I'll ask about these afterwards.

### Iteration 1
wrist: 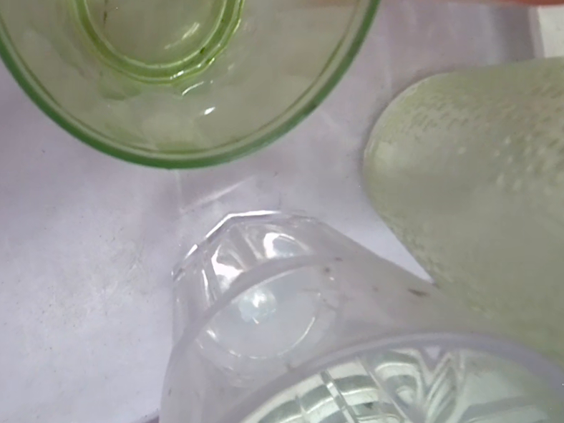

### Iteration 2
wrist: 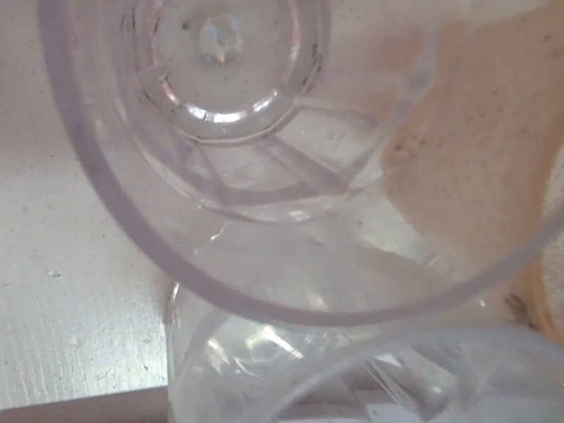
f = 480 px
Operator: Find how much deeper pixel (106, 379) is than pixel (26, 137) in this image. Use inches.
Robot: 1.1 inches
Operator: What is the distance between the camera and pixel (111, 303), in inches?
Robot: 5.9 inches
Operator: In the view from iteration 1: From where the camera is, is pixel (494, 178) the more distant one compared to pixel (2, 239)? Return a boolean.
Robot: false
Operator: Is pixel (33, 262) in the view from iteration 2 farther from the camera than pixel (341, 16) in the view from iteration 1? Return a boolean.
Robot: true
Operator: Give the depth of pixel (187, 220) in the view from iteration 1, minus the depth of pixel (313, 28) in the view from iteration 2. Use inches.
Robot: 1.0 inches
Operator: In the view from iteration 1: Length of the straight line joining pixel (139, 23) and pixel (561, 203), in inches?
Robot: 4.7 inches
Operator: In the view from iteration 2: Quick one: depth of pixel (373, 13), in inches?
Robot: 6.2 inches
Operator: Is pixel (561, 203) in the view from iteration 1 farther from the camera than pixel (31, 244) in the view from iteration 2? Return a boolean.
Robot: false
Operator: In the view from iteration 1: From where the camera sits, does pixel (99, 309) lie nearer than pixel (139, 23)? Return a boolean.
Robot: false
